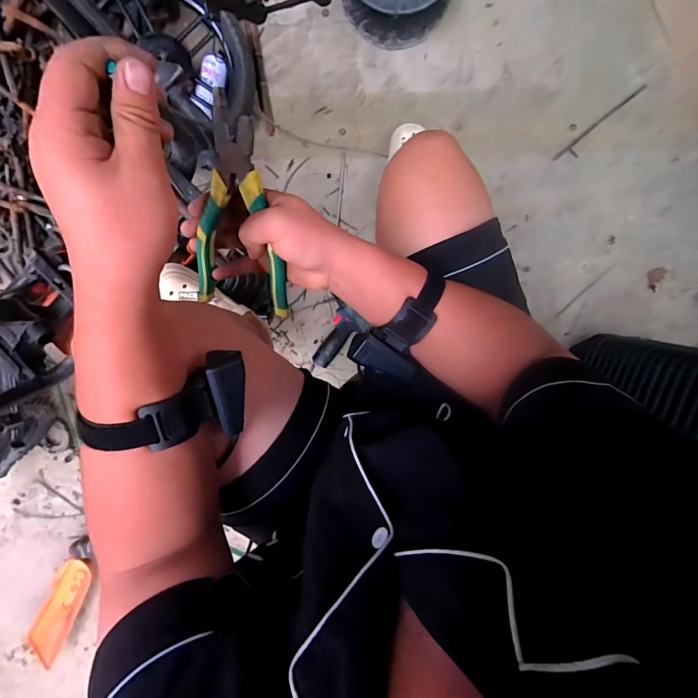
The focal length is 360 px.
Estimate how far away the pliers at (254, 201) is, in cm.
33.7
